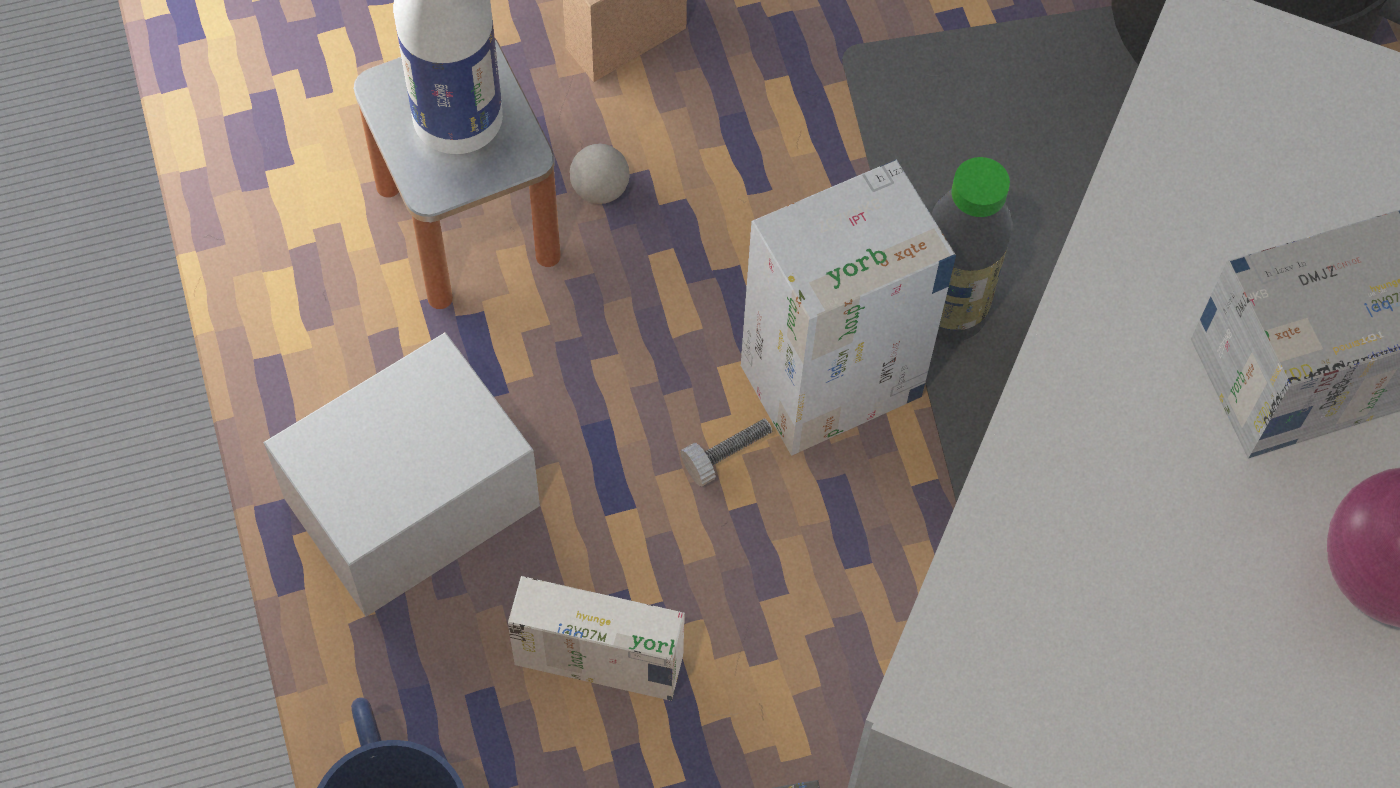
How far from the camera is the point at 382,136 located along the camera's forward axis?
1279 millimetres

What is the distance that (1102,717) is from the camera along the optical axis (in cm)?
97.5

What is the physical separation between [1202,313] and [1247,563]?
0.125 m

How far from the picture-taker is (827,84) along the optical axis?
143.4 cm

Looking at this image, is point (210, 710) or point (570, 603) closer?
point (570, 603)

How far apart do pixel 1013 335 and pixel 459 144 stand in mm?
348

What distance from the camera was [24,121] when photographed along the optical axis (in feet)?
7.261

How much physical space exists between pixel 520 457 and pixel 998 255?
0.945ft

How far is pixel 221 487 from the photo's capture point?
6.726 ft

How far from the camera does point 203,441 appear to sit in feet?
6.789

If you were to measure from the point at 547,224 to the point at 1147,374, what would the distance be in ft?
1.366

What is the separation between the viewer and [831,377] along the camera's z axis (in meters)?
1.249

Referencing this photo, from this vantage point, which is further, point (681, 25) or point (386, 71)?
point (681, 25)

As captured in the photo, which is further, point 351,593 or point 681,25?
point 681,25

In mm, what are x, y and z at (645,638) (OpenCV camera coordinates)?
(-29, 128, 1200)

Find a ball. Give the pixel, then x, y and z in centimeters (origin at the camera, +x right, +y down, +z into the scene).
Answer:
[599,173], at (-6.0, -13.2, 136.3)

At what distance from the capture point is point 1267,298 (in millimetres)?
978

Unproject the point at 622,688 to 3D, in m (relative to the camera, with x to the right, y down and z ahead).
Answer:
(-0.043, 0.162, 1.256)
